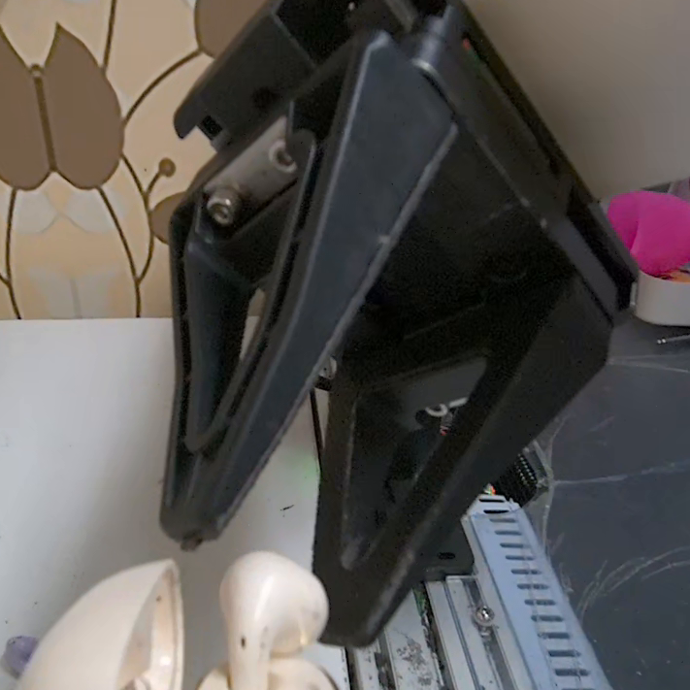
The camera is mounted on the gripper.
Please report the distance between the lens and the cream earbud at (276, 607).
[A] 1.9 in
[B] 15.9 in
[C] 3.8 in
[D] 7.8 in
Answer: C
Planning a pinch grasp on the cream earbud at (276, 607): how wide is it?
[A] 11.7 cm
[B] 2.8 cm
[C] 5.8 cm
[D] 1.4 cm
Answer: D
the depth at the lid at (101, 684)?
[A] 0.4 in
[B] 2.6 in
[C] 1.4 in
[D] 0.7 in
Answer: B
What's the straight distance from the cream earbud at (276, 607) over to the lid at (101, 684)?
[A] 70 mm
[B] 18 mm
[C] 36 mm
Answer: C
